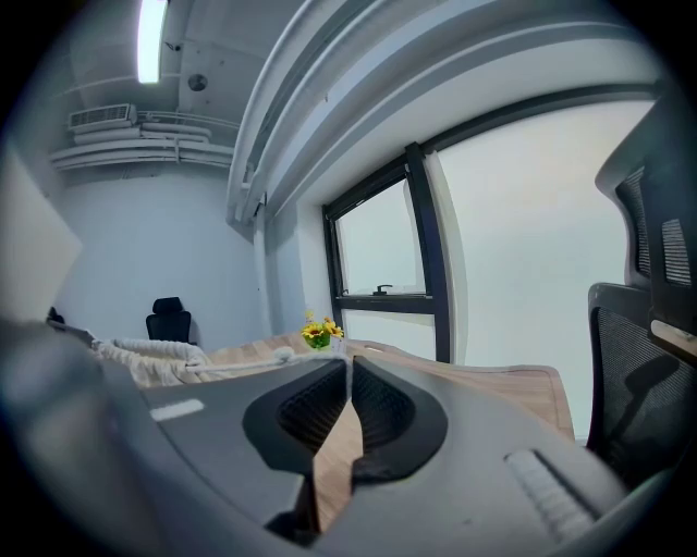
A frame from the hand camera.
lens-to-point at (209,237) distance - 62.6 in
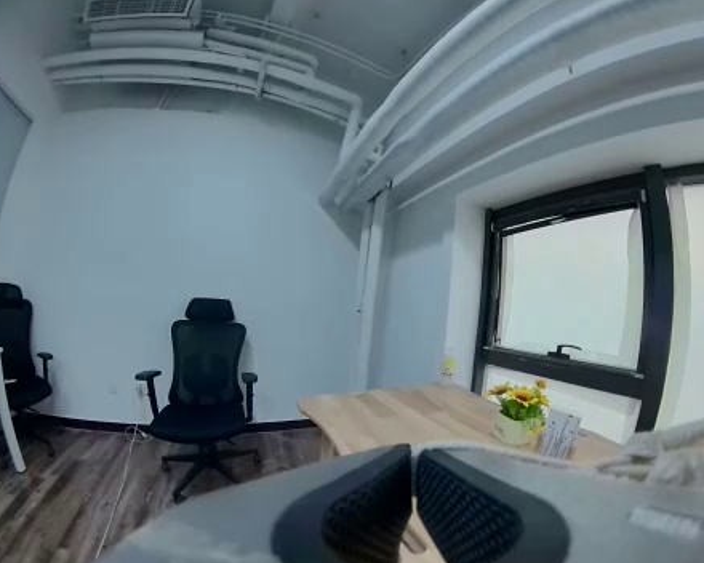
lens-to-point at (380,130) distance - 44.5 in
